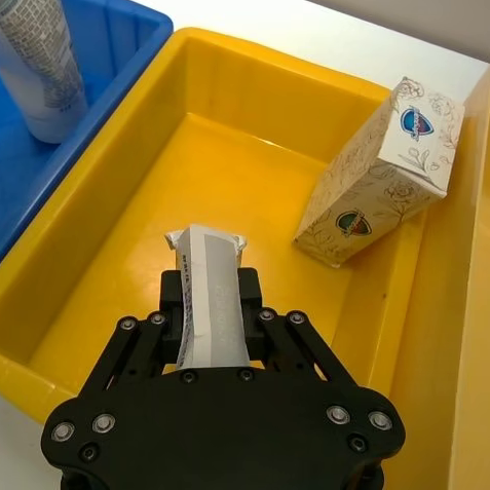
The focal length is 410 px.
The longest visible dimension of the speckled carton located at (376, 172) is 11.1 centimetres.
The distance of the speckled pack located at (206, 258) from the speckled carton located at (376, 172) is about 9.3 centimetres.
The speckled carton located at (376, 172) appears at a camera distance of 18.1 centimetres.
